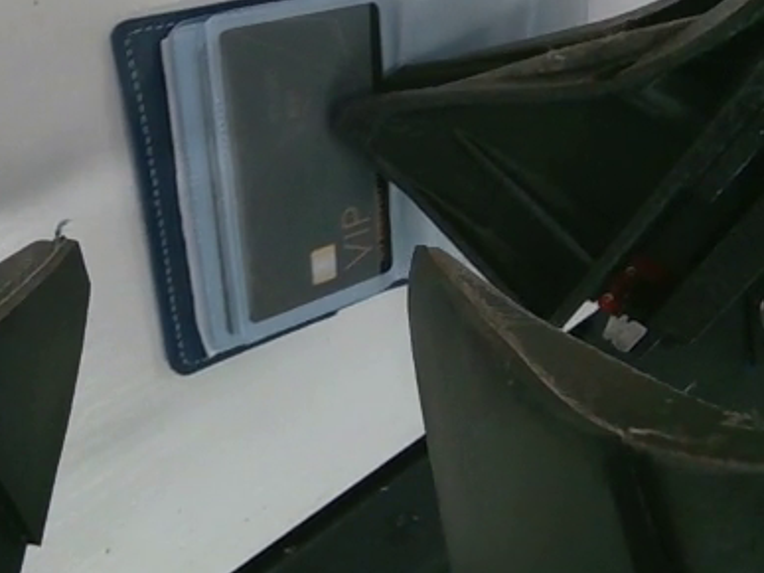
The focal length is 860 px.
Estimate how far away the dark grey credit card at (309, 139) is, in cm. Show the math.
Actual span ≈ 8.6 cm
Edge pixels: (295, 18), (328, 295)
Span in the image = √((328 - 295)² + (295 - 18)²) = 279 px
Distance from the camera = focal length · actual span / span in the image = 860 · 8.6 / 279 = 26.5 cm
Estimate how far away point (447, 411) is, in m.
0.113
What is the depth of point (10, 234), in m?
0.219
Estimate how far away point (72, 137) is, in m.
0.222
